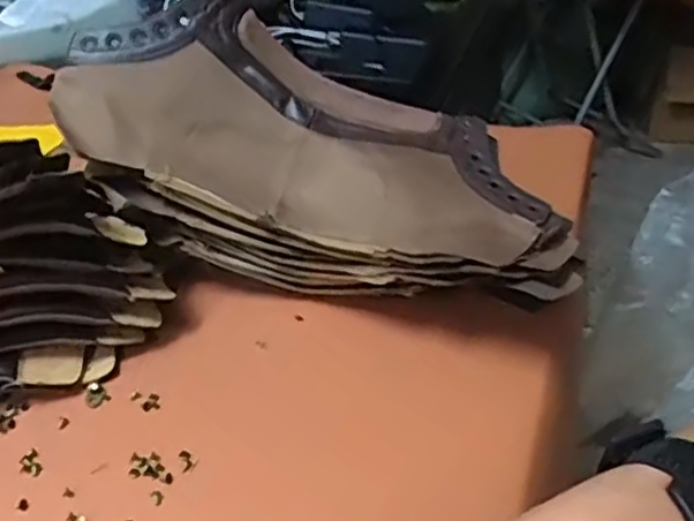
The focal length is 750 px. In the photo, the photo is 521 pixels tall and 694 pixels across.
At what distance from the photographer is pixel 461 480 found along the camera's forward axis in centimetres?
41.3

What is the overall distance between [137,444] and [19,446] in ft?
0.202

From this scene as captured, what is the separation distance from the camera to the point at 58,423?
398 mm

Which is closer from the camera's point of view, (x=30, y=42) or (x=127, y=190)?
(x=127, y=190)

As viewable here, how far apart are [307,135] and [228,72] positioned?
0.066m

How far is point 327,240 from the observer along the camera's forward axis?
0.461m

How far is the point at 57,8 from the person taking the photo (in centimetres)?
101.5

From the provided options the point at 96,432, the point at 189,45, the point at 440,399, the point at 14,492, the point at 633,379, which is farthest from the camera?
the point at 633,379

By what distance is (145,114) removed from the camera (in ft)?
1.553

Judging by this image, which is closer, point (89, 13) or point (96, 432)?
point (96, 432)

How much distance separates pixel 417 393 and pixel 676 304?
1.576 feet

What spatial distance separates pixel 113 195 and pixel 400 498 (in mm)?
260

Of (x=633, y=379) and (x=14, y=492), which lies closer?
(x=14, y=492)

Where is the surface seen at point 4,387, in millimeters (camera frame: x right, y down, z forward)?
(-185, 69, 400)

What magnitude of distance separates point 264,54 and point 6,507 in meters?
0.318

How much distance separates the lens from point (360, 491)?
0.407 meters

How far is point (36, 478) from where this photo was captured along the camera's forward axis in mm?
364

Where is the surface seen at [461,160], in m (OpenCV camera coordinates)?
(0.075, -0.065, 0.494)

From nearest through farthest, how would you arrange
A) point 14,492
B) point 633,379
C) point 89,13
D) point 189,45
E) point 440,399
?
point 14,492 < point 440,399 < point 189,45 < point 633,379 < point 89,13

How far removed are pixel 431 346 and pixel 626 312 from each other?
438 mm

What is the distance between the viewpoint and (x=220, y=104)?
48.7 centimetres

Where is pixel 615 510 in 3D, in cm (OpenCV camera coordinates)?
(8.1, 7.5, 22.6)

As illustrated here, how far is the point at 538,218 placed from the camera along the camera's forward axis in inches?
17.59
